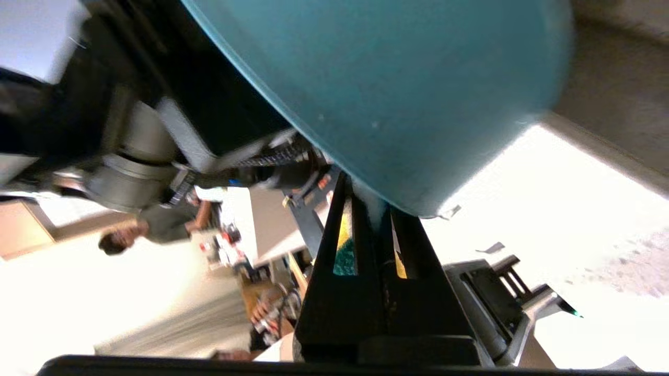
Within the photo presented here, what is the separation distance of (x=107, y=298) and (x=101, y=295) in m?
0.073

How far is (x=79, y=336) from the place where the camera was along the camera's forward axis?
340.4 centimetres

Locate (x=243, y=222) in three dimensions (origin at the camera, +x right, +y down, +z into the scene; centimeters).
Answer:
(-44.8, 15.8, 163.7)

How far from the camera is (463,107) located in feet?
0.303

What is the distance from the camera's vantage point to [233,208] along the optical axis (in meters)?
1.641

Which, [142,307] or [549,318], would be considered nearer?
[549,318]

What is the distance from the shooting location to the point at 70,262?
120.55 inches

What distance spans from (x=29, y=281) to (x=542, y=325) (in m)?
3.897

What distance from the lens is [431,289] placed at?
0.084 meters

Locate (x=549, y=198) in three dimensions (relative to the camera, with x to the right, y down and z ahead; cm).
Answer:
(14.0, 0.6, 21.9)

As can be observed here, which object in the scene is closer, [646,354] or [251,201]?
[646,354]

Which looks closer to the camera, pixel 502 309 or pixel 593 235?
pixel 593 235

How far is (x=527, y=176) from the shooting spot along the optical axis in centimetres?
23.0

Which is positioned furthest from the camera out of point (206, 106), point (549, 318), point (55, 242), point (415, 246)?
point (55, 242)

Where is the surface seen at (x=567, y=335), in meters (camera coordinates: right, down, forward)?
(0.642, 0.404, 0.922)

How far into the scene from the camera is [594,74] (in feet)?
0.902

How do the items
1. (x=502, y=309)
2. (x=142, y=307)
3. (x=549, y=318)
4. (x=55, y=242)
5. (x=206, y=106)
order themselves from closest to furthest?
(x=206, y=106)
(x=502, y=309)
(x=549, y=318)
(x=55, y=242)
(x=142, y=307)

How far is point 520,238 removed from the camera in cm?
24.9

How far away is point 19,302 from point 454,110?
4.204 meters

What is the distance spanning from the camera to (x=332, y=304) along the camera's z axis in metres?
0.078

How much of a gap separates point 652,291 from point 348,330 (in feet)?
0.662

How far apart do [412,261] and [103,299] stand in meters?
4.181

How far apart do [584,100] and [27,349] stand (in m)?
4.512
